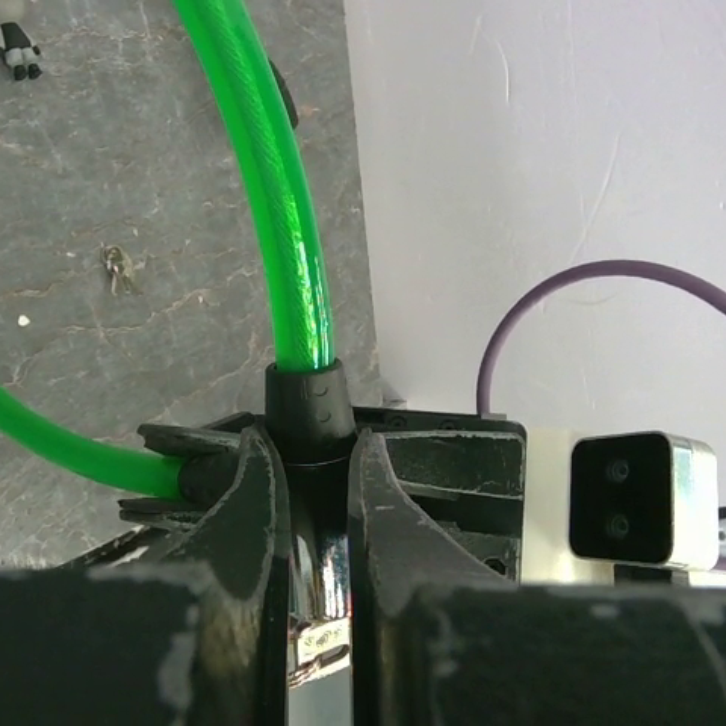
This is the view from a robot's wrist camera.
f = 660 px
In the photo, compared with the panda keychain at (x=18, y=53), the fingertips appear lower.
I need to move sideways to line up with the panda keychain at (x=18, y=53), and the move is 17.5 cm left.
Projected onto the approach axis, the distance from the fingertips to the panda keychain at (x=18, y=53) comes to 28.9 cm.
